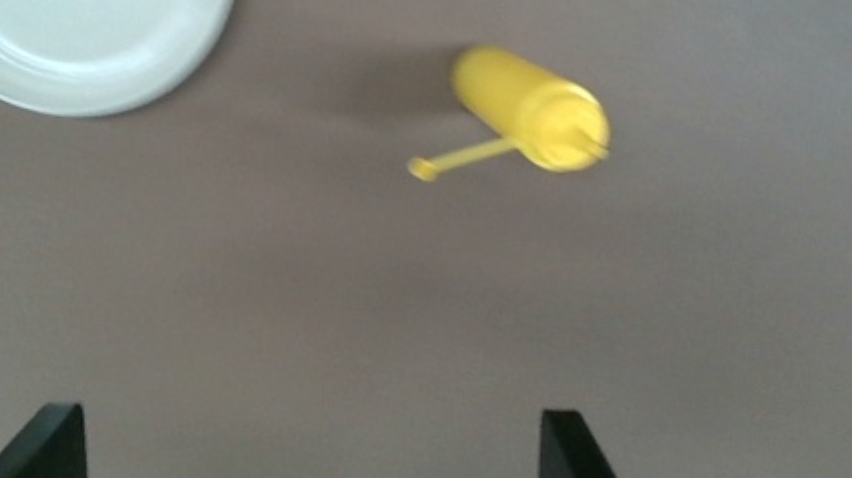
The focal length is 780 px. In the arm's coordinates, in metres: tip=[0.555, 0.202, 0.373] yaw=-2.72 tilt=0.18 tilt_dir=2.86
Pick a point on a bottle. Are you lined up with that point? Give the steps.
Bottle: at (531, 107)
Going straight down, the gripper lands at: (270, 105)
Offset right in the image ≈ 0.134 m
Offset up in the image ≈ 0.019 m
Image right, in the arm's axes = (cos(yaw), sin(yaw)) = (cos(-2.72), sin(-2.72)) = (-0.912, -0.409)
Image up, in the arm's axes = (-sin(yaw), cos(yaw)) = (0.409, -0.912)
Move = offset right · image right + offset up · image up = 0.134 · (-0.912, -0.409) + 0.019 · (0.409, -0.912) = (-0.114, -0.072) m
Target = tip + move = (0.555, 0.202) + (-0.114, -0.072) = (0.441, 0.130) m
Length of the move = √((-0.114)² + (-0.072)²) = 0.135 m
Lined up (within 0.02 m)? 0.135 ≥ 0.02, so no
